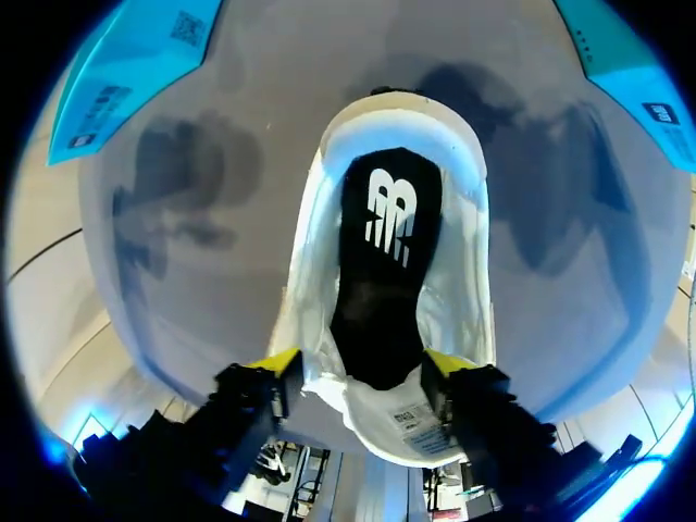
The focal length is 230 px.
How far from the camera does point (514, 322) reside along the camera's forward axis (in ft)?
0.660

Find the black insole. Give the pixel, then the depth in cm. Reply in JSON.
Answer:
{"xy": [386, 261], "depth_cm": 14.3}

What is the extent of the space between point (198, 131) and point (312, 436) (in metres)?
0.495

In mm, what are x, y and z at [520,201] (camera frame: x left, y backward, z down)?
(-132, -155, -56)

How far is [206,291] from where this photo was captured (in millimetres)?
225

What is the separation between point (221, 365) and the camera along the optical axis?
0.923ft

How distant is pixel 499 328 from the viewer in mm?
206

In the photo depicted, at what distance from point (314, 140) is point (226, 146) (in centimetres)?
8.7

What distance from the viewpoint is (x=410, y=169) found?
0.117m

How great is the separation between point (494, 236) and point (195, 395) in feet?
2.047

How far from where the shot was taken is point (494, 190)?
0.155 meters

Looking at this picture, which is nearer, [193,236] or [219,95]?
[219,95]

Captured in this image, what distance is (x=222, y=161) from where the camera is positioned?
0.539ft

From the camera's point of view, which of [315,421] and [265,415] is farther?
[315,421]

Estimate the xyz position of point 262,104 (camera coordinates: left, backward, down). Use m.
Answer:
(0.085, -0.143, -0.137)

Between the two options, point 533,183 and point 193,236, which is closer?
point 533,183

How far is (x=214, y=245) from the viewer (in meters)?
0.199

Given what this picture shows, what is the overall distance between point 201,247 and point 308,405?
257 millimetres
